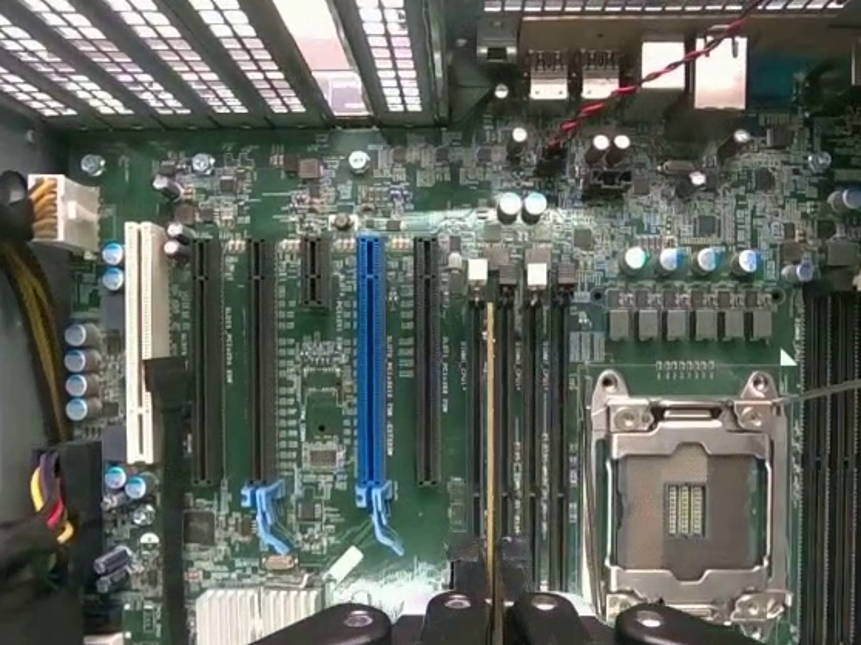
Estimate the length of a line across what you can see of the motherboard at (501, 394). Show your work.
Real size ≈ 28.6 cm
Endpoints: (71, 416), (848, 377)
Apparent size = sqrt((848 - 71)^2 + (416 - 377)^2) = 778 px
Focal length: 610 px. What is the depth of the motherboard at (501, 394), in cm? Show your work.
Depth = focal length * real size / apparent size = 610 * 28.6 / 778 = 22.4 cm
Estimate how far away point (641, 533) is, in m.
0.225
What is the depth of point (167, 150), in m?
0.227
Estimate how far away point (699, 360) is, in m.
0.226
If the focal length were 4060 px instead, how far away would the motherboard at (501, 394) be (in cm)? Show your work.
Depth = focal length * real size / apparent size = 4060 * 28.6 / 778 = 149.2 cm
